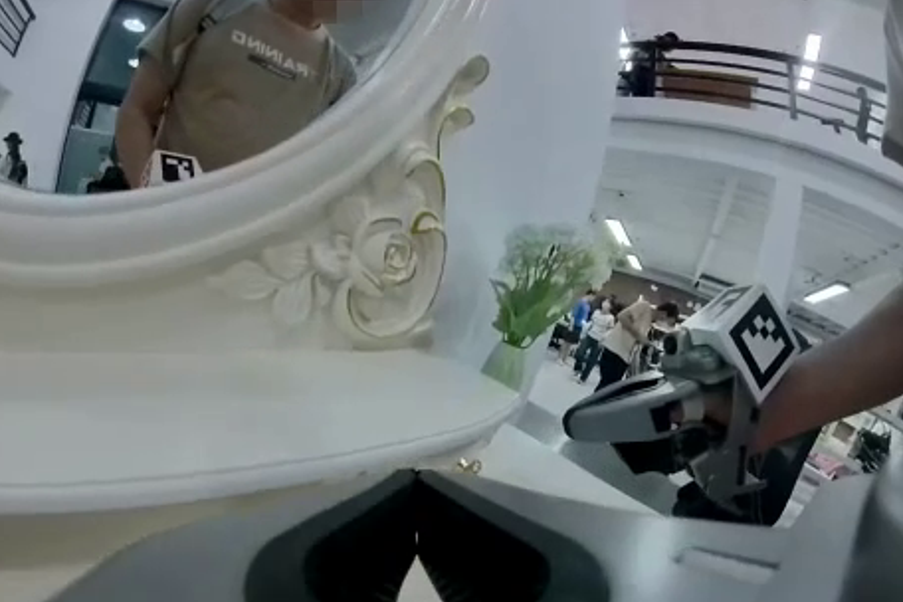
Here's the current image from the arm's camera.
camera depth of the green plant at (549,266) - 12.7 inches
width of the green plant at (549,266) - 5.3 inches
